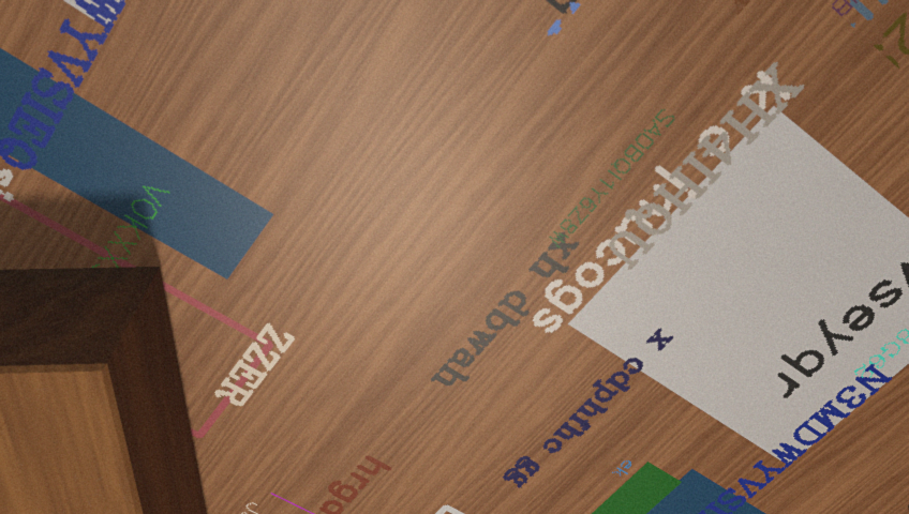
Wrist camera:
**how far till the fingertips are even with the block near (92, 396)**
I'd say 89 mm.

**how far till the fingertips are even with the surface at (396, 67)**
I'd say 137 mm.

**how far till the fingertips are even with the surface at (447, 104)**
I'd say 137 mm.

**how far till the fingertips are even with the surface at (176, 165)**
I'd say 136 mm.

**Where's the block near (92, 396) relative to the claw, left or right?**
The answer is left.

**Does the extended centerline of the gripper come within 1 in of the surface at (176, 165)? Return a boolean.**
False

